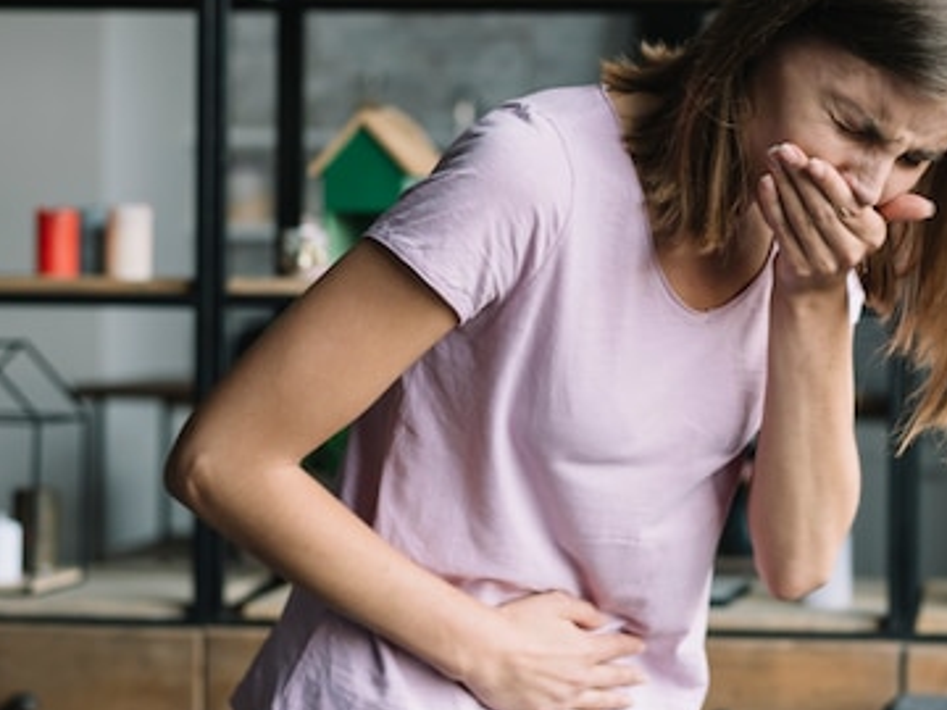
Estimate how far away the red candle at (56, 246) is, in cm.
276.2
